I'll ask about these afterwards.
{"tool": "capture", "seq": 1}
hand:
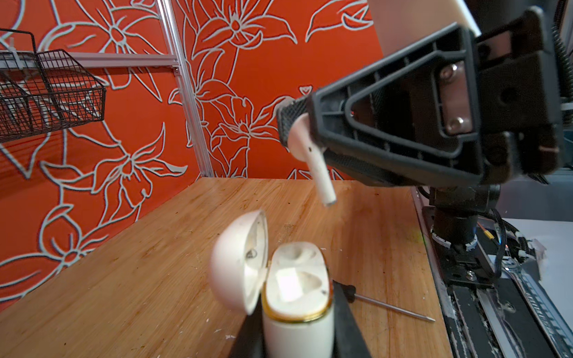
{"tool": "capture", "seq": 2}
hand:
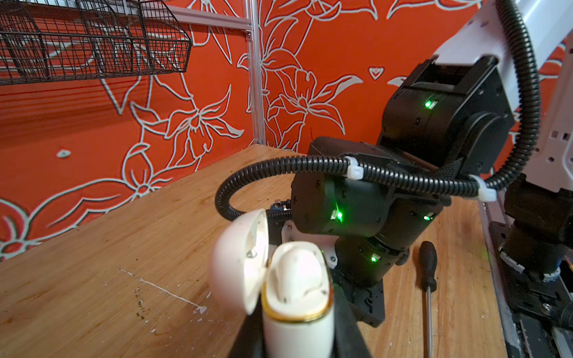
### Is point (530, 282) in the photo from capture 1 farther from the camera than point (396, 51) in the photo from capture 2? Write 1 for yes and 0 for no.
0

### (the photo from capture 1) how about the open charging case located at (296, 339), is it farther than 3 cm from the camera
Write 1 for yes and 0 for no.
1

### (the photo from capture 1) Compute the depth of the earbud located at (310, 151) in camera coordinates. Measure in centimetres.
7.7 cm

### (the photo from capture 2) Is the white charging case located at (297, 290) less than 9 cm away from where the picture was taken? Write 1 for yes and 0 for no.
1

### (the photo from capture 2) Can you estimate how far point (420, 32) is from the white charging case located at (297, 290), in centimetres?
70.4 cm

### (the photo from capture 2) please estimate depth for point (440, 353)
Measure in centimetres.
26.3 cm

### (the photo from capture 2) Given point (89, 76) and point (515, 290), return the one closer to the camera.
point (515, 290)

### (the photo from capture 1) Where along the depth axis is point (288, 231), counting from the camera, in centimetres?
51.4 cm

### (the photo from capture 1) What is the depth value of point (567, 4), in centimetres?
42.7 cm

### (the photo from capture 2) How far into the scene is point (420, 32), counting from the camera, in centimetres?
55.5 cm

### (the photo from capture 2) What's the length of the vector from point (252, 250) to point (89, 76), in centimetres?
49.0 cm

